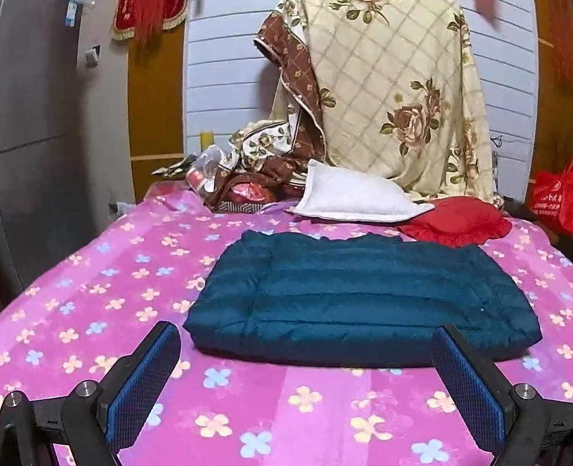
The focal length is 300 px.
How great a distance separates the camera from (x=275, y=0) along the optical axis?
1108mm

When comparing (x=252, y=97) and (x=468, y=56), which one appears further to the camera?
(x=252, y=97)

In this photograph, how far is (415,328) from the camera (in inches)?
14.35

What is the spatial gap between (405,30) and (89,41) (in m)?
1.74

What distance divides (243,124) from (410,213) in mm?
884

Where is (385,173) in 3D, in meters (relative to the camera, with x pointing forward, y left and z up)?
(1.178, -0.404, 0.246)

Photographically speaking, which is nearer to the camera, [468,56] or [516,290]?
[516,290]

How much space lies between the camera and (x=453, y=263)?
487 millimetres

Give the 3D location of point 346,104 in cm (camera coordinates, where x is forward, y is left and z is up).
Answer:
(113.5, -23.5, 52.2)

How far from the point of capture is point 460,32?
91.1 cm

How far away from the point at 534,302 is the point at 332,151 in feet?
3.10

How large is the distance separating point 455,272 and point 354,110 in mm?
890

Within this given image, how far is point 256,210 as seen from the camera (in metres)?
1.10

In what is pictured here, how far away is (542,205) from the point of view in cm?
109.7

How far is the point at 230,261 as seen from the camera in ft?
1.64

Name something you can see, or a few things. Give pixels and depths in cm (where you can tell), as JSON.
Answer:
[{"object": "white pillow", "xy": [358, 198], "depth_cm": 93.2}, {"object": "bed", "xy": [112, 296], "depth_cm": 53.4}, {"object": "beige floral quilt", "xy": [387, 86], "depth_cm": 107.6}, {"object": "red cushion", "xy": [456, 217], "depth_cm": 80.5}, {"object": "grey fridge", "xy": [15, 139]}]

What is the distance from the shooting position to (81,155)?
1502mm
